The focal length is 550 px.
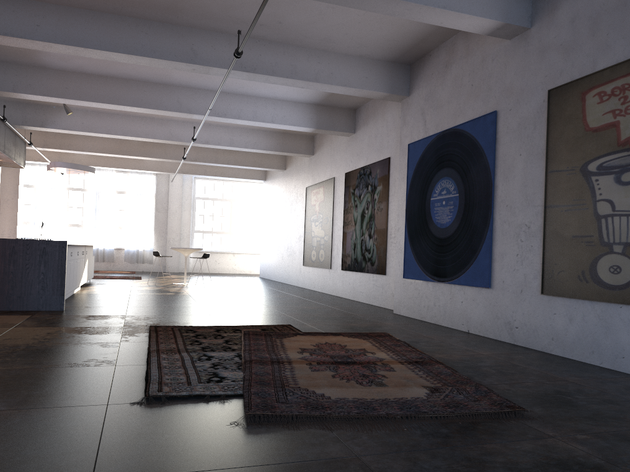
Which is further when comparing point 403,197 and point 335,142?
point 335,142

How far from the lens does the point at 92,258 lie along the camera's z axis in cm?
1360

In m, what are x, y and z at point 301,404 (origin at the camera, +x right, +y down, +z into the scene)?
(-0.08, 0.98, 3.17)

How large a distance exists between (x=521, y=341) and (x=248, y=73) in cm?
519

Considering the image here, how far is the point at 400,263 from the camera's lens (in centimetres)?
871

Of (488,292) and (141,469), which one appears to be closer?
(141,469)

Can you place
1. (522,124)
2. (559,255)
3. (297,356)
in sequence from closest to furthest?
(297,356), (559,255), (522,124)

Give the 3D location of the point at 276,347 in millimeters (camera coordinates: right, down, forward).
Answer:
(-352, 1038, 5086)

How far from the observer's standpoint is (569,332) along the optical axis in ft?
16.9

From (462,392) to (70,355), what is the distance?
316cm

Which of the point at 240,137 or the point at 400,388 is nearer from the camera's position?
the point at 400,388

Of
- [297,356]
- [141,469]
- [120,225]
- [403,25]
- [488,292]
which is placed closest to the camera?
[141,469]

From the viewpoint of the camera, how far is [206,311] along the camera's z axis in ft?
26.6

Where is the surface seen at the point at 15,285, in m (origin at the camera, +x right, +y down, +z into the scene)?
(-4.00, 0.66, 7.52)

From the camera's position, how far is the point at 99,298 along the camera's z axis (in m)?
9.58

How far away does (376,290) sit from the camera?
33.2 ft

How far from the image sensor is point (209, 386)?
11.7ft

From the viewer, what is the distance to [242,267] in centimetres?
2242

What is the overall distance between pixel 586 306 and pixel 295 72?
5227mm

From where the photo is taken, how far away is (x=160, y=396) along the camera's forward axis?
3.38 m

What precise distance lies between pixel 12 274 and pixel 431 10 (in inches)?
245

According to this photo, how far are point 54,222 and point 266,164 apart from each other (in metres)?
8.75

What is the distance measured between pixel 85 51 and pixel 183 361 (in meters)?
5.01
